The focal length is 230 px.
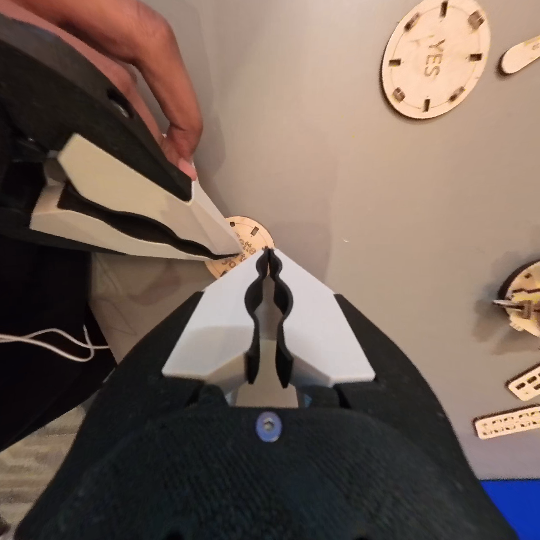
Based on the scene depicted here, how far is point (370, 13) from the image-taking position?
11.9cm

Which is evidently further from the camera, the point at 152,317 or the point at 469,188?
the point at 152,317

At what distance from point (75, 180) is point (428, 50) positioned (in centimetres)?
18.0

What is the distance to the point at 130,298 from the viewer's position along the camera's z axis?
0.611 ft

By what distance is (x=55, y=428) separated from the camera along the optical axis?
1388mm

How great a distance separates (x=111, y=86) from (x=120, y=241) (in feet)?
0.226

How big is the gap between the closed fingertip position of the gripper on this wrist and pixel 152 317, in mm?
119

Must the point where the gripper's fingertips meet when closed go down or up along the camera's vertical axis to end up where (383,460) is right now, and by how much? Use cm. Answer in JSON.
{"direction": "down", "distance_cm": 5.2}

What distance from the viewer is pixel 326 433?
4.9 cm

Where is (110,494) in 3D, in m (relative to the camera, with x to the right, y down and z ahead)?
(-0.029, 0.040, 0.041)

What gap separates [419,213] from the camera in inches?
5.89

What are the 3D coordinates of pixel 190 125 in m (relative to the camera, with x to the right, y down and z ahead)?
(-0.037, -0.067, 0.105)

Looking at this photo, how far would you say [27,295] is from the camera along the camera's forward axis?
142 millimetres

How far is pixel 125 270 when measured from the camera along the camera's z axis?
0.178 metres

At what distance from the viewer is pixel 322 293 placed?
9.5 cm

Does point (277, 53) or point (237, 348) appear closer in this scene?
point (237, 348)

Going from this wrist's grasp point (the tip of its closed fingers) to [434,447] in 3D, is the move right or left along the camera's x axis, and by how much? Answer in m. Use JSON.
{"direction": "right", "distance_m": 0.036}

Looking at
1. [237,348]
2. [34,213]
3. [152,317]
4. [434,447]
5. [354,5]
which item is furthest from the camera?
[152,317]

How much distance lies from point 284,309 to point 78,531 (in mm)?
84

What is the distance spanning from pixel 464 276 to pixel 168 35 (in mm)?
213

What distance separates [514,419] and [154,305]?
12.74 inches

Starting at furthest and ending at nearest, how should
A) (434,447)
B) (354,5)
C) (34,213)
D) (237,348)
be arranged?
1. (354,5)
2. (34,213)
3. (237,348)
4. (434,447)

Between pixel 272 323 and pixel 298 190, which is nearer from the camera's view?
pixel 298 190

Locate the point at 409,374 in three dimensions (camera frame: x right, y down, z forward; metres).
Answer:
(0.040, 0.030, 0.065)

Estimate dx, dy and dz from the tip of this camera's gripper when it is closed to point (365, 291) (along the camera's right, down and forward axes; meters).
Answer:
(0.072, 0.030, 0.018)

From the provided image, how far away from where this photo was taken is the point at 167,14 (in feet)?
0.408

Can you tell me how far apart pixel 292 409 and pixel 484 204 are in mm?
177
